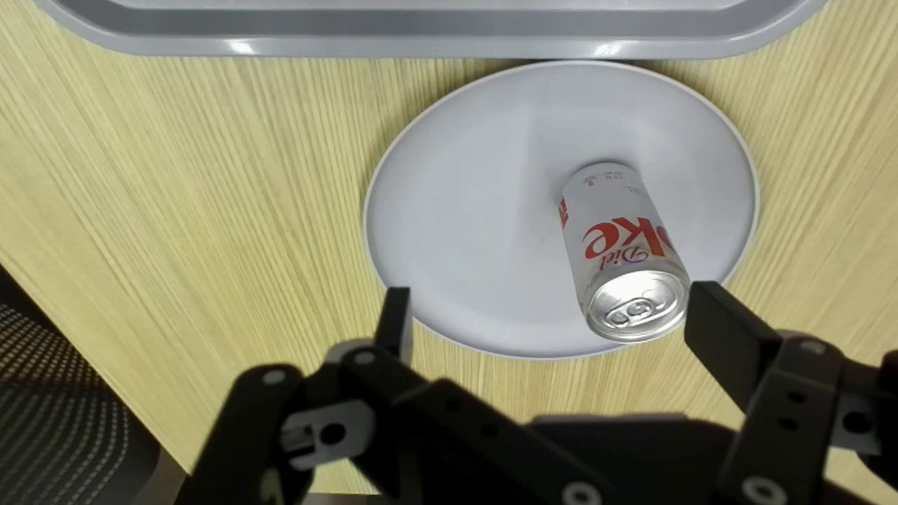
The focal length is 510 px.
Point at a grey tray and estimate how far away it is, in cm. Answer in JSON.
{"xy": [421, 46], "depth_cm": 27.3}
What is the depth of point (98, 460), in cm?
80.7
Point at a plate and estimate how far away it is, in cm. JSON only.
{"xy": [464, 211], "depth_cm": 36.1}
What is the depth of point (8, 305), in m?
0.801
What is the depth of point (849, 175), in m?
0.326
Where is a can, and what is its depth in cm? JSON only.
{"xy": [617, 232], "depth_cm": 26.9}
